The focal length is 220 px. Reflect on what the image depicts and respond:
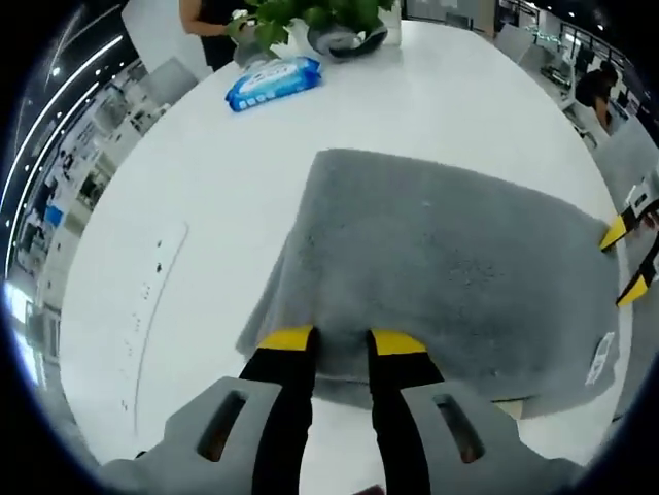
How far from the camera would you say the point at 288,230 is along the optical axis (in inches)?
6.82

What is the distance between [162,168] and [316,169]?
33.2cm

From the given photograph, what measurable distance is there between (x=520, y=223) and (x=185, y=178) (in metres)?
0.38

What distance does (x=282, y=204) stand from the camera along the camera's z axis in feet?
0.61

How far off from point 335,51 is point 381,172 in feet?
1.25

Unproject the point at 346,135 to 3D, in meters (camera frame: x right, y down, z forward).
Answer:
(0.010, -0.113, 0.220)

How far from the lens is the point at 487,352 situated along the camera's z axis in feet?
0.32

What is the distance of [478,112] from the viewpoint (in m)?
0.22

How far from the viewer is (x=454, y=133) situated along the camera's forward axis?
203mm

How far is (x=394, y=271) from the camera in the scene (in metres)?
0.13

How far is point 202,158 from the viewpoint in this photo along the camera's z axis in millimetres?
258

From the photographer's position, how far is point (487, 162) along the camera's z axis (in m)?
0.18

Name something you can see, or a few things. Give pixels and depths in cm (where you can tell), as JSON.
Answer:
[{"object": "blue wipes packet", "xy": [273, 83], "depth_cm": 28.3}, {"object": "grey towel", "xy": [442, 269], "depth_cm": 12.3}, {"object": "potted plant", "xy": [309, 15]}, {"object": "white desk", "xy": [205, 207], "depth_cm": 20.5}]

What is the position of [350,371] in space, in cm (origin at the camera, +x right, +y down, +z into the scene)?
(0.7, 7.2, 10.3)

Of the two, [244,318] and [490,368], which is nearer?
[490,368]

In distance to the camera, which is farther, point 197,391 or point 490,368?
point 197,391

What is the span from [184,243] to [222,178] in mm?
87

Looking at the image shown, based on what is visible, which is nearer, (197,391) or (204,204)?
(197,391)
